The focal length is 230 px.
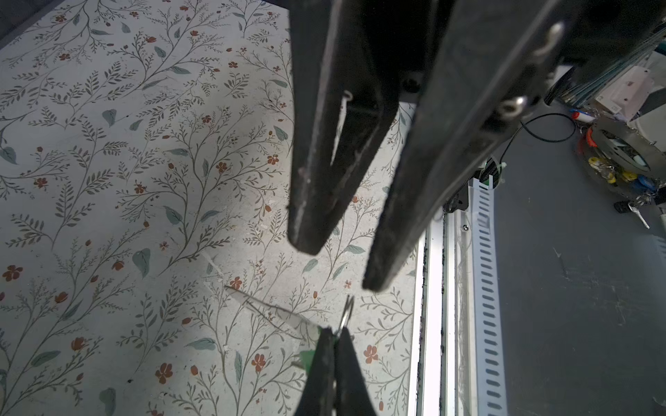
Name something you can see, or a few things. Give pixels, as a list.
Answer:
- split ring (346, 312)

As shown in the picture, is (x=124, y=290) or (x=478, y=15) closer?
(x=478, y=15)

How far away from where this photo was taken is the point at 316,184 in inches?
2.67

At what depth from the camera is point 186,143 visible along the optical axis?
1.169 feet

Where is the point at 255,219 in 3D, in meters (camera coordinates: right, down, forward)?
(-0.109, 0.015, 0.329)

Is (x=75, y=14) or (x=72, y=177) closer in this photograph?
(x=72, y=177)

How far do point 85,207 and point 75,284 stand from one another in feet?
0.300

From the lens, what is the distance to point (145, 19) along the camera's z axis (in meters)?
0.441

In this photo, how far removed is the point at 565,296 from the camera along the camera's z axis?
36.4 centimetres

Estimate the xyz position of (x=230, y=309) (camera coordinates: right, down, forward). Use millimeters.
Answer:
(-123, 114, 281)

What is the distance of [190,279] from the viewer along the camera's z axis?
286 millimetres

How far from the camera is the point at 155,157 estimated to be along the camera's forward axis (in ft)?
1.112

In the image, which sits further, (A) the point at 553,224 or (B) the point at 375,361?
(A) the point at 553,224

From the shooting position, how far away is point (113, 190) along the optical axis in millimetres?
311

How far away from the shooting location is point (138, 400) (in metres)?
0.235

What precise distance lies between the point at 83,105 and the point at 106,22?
7.31 inches

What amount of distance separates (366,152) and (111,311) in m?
0.334

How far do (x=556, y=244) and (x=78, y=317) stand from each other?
2.221 ft
